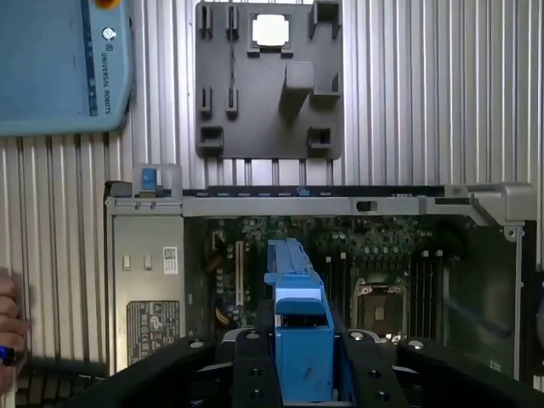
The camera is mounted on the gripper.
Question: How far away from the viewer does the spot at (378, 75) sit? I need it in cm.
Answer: 47.9

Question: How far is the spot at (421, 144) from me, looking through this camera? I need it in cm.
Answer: 48.5

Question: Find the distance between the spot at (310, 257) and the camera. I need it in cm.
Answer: 46.5

